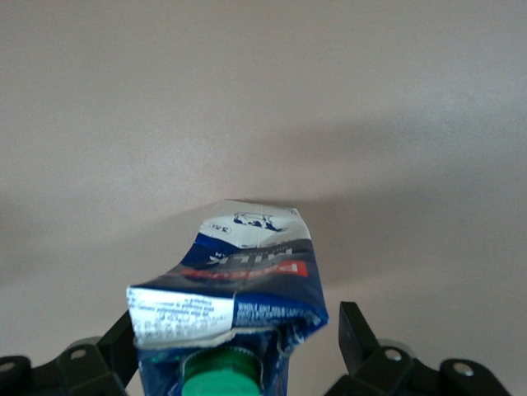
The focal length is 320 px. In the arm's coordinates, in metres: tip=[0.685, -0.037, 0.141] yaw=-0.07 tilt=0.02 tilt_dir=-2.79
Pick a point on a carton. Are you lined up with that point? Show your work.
Carton: pixel (240, 281)
Going straight down, the gripper lands at: (246, 322)
Error right in the picture ≈ 0.001 m
Error up in the picture ≈ 0.034 m
Picture right, in the arm's axes = (cos(yaw), sin(yaw)) = (cos(-0.07), sin(-0.07)) = (0.998, -0.070)
Picture up, in the arm's axes = (-sin(yaw), cos(yaw)) = (0.070, 0.998)
Move = error right * picture right + error up * picture up = 0.001 * (0.998, -0.070) + 0.034 * (0.070, 0.998) = (0.003, 0.034) m
Target = tip + move = (0.685, -0.037) + (0.003, 0.034) = (0.688, -0.003) m
Distance to move = sqrt(0.003^2 + 0.034^2) = 0.034 m
Lined up (within 0.02 m)? 0.034 >= 0.02, so no
